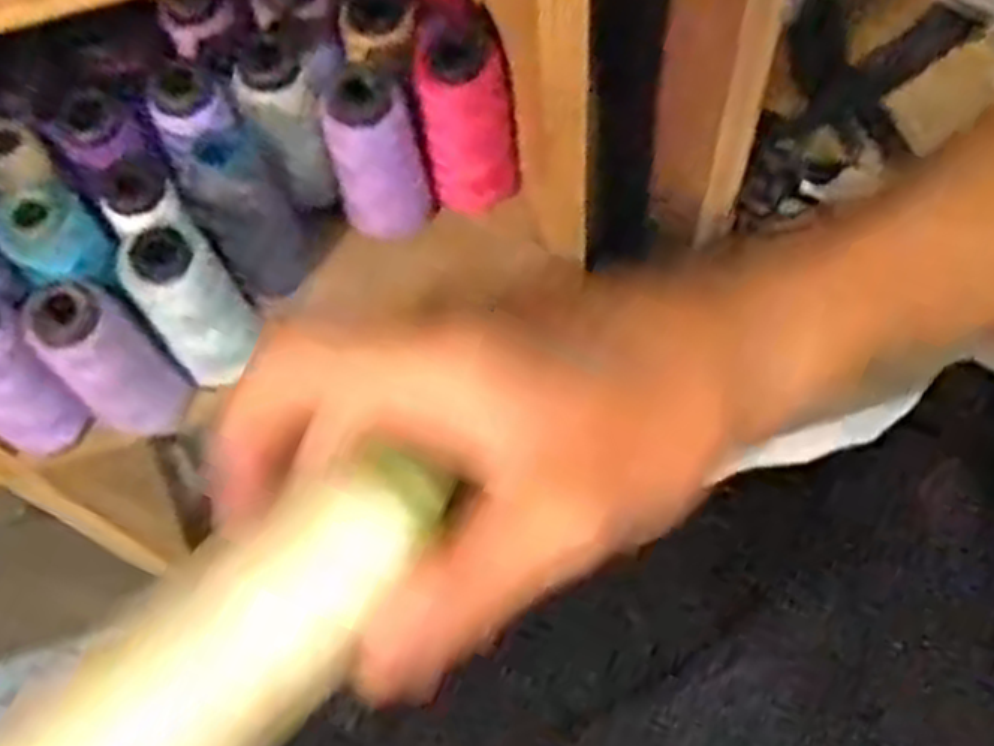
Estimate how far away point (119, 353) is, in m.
0.568
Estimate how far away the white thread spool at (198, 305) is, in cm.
59.5
